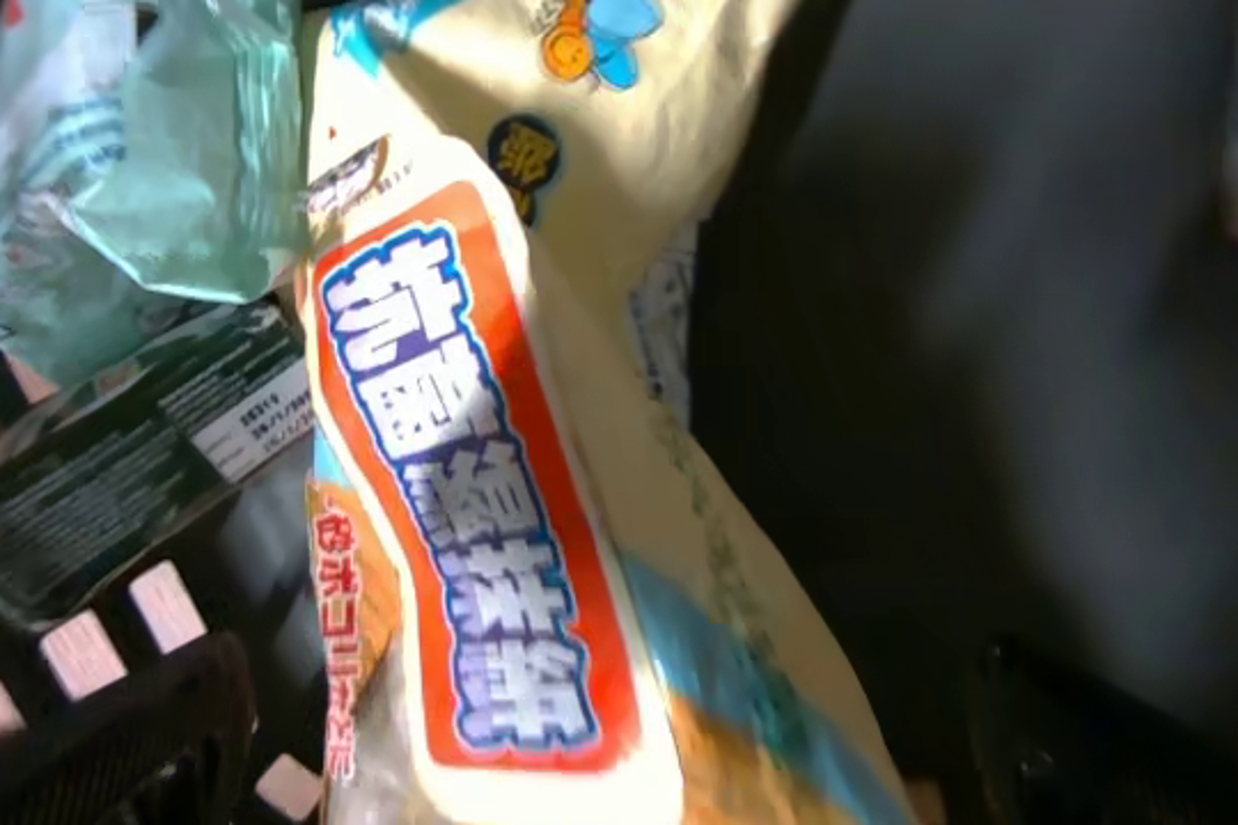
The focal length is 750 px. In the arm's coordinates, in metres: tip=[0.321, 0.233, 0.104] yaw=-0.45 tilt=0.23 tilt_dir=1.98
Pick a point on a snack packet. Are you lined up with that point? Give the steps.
Snack packet: pixel (466, 505)
Spot straight below the gripper: (605, 649)
Gap right in the picture ≈ -0.022 m
Gap up in the picture ≈ 0.014 m
Picture right, in the arm's axes = (cos(yaw), sin(yaw)) = (cos(-0.45), sin(-0.45)) = (0.900, -0.435)
Picture up, in the arm's axes = (-sin(yaw), cos(yaw)) = (0.435, 0.900)
Move = gap right * picture right + gap up * picture up = -0.022 * (0.900, -0.435) + 0.014 * (0.435, 0.900) = (-0.014, 0.022) m
New position = tip + move = (0.321, 0.233) + (-0.014, 0.022) = (0.307, 0.255) m
Distance to move = sqrt((-0.014)^2 + 0.022^2) = 0.026 m
Lined up (within 0.02 m)? 0.026 >= 0.02, so no
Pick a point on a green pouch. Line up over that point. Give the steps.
Green pouch: pixel (163, 161)
Spot straight below the gripper: (605, 649)
Gap right in the picture ≈ -0.064 m
Gap up in the picture ≈ 0.063 m
Picture right, in the arm's axes = (cos(yaw), sin(yaw)) = (cos(-0.45), sin(-0.45)) = (0.900, -0.435)
Picture up, in the arm's axes = (-sin(yaw), cos(yaw)) = (0.435, 0.900)
Move = gap right * picture right + gap up * picture up = -0.064 * (0.900, -0.435) + 0.063 * (0.435, 0.900) = (-0.030, 0.085) m
New position = tip + move = (0.321, 0.233) + (-0.030, 0.085) = (0.291, 0.318) m
Distance to move = sqrt((-0.030)^2 + 0.085^2) = 0.090 m
Lined up already (within 0.02 m)? 0.090 >= 0.02, so no
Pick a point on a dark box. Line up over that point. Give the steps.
Dark box: pixel (118, 470)
Spot straight below the gripper: (605, 649)
Gap right in the picture ≈ -0.084 m
Gap up in the picture ≈ 0.014 m
Picture right, in the arm's axes = (cos(yaw), sin(yaw)) = (cos(-0.45), sin(-0.45)) = (0.900, -0.435)
Picture up, in the arm's axes = (-sin(yaw), cos(yaw)) = (0.435, 0.900)
Move = gap right * picture right + gap up * picture up = -0.084 * (0.900, -0.435) + 0.014 * (0.435, 0.900) = (-0.070, 0.049) m
New position = tip + move = (0.321, 0.233) + (-0.070, 0.049) = (0.251, 0.282) m
Distance to move = sqrt((-0.070)^2 + 0.049^2) = 0.085 m
Lined up already (within 0.02 m)? 0.085 >= 0.02, so no
